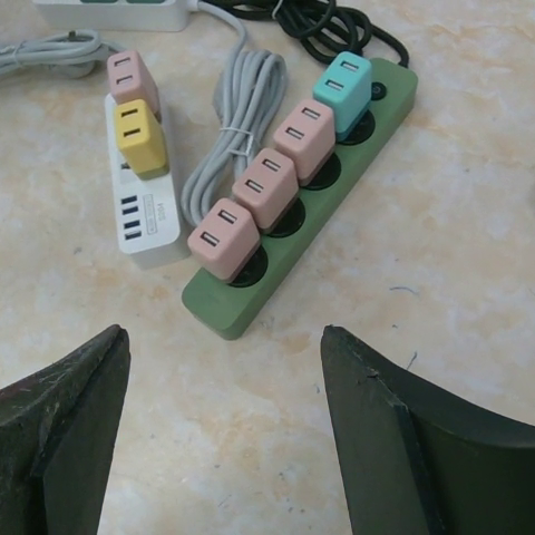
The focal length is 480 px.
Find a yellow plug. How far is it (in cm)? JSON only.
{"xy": [140, 142], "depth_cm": 33.4}
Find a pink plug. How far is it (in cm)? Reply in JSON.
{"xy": [265, 186], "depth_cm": 30.3}
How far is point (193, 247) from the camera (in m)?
0.297
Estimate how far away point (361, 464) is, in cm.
10.6
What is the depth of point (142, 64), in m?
0.366
